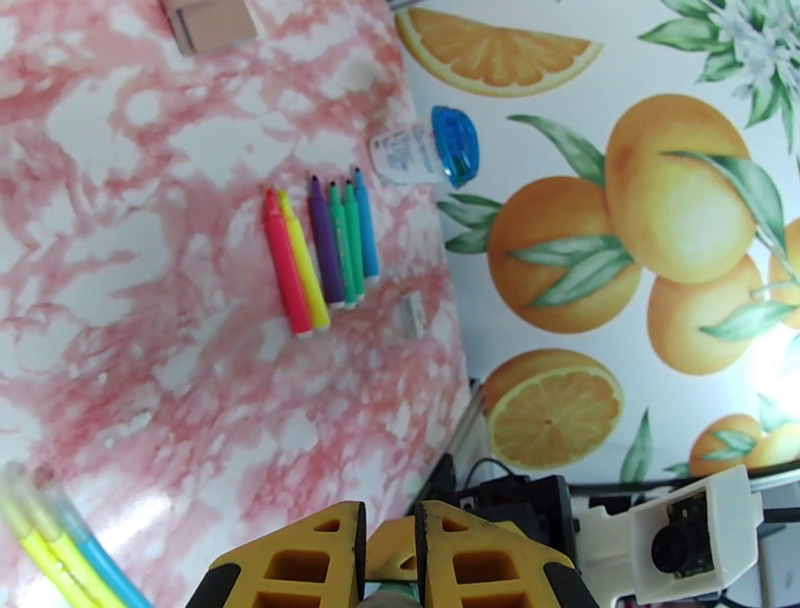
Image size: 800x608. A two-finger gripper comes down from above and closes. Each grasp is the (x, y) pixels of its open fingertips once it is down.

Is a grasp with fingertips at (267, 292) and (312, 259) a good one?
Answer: Yes

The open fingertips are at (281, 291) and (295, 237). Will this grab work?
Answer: No

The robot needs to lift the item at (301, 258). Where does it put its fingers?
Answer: [[259, 261], [306, 235]]

